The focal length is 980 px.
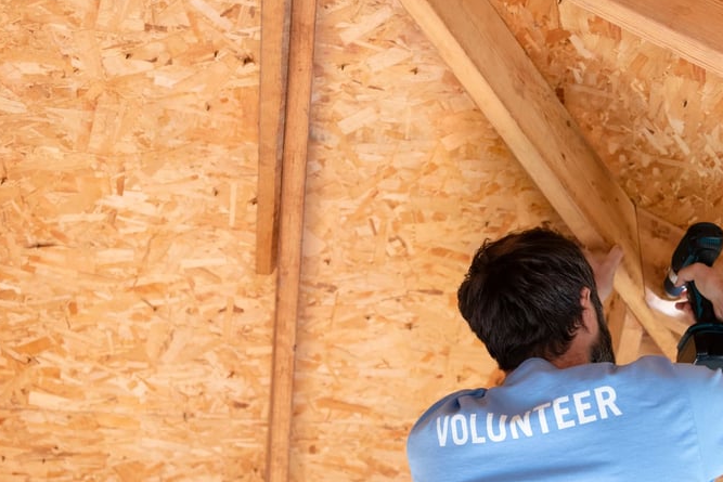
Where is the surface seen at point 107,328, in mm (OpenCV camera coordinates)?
(-860, 298, 3336)

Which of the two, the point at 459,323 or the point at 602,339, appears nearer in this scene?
the point at 602,339

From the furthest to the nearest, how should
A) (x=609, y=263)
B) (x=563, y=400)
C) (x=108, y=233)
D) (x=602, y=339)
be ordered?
1. (x=108, y=233)
2. (x=609, y=263)
3. (x=602, y=339)
4. (x=563, y=400)

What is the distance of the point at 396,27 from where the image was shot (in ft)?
9.23

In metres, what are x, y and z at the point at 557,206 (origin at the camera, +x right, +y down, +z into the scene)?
(0.56, -0.10, 2.76)

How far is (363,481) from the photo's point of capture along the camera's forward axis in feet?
11.9

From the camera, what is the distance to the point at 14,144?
3.03m

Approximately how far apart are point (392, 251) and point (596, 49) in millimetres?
968

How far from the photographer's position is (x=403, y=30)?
111 inches

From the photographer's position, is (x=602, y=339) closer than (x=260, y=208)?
Yes

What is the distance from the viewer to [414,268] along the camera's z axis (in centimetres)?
319

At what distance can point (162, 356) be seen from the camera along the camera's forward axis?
3389mm

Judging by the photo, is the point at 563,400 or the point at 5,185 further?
the point at 5,185

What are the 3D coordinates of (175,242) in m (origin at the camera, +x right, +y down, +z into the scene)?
(-0.60, 0.00, 3.18)

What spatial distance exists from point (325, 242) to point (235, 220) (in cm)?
30

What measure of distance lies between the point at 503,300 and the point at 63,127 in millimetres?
1571

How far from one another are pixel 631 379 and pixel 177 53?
5.63 feet

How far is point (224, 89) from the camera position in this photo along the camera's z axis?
115 inches

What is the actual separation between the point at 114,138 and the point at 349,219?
0.76 meters

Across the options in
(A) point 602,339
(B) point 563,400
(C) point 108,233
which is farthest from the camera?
(C) point 108,233

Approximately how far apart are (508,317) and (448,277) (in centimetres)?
108

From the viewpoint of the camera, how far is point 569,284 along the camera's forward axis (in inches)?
83.5

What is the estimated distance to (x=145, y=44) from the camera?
2882mm
